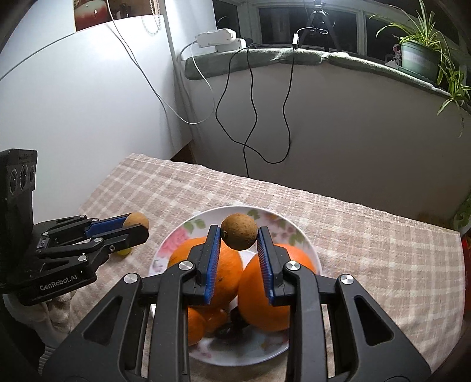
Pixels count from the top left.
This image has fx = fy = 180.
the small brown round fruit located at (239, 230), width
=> I'd put it at 0.023 metres.
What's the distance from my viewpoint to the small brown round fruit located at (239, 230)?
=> It's about 0.109 metres away.
